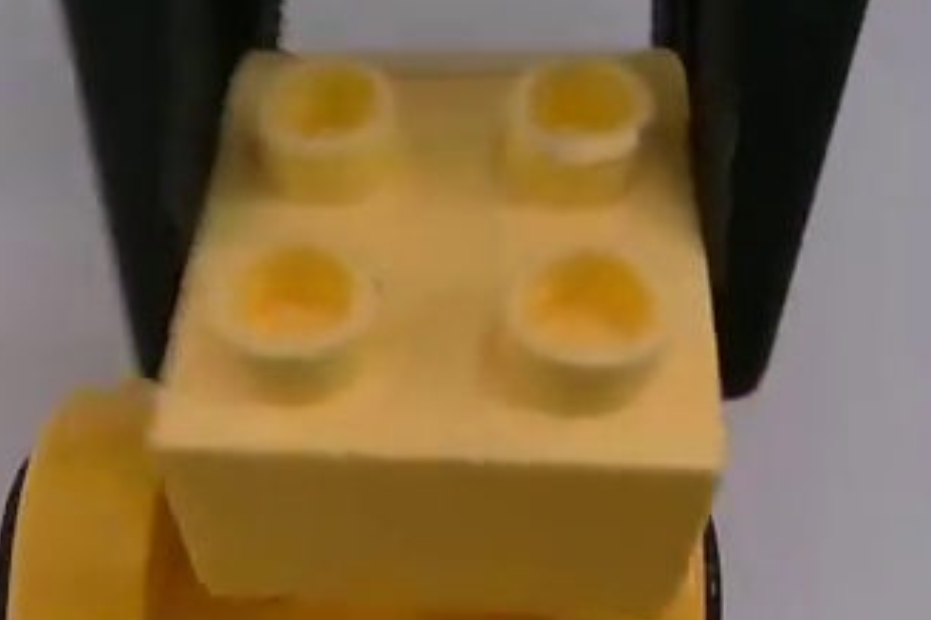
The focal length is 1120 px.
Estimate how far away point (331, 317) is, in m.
0.066
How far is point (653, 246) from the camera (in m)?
0.068
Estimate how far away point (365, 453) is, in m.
0.062
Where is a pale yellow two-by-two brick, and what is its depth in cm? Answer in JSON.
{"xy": [439, 470], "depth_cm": 6.2}
